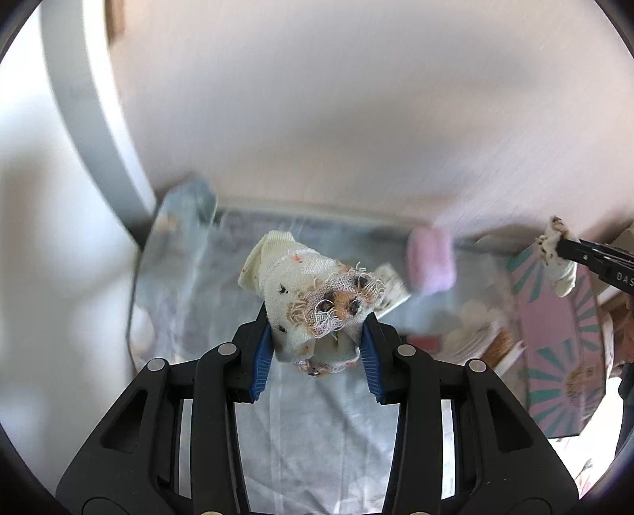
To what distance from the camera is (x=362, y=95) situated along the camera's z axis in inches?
6.43

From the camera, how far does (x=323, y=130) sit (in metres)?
0.200

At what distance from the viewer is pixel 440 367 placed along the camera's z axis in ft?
0.229

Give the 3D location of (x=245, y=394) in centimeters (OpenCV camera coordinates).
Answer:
(-2.2, 4.2, 6.3)

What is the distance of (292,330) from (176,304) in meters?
0.203

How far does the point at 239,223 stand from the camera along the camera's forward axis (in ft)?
0.989

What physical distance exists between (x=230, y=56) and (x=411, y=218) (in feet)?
0.880

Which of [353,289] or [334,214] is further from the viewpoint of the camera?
[334,214]

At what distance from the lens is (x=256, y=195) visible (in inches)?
10.91

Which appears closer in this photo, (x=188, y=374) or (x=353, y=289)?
(x=188, y=374)

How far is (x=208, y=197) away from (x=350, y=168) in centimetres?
17.1

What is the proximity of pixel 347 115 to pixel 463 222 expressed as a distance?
8.56 inches

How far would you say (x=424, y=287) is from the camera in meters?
0.281

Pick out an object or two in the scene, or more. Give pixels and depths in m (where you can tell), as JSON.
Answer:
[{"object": "white sock", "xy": [313, 293], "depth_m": 0.092}, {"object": "blue-grey cloth", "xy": [317, 416]}]

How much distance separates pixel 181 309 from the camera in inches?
9.30

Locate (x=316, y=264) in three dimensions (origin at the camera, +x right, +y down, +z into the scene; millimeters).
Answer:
(0, 4, 106)

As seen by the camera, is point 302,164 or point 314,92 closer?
point 314,92

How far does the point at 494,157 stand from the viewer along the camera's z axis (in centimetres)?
19.1
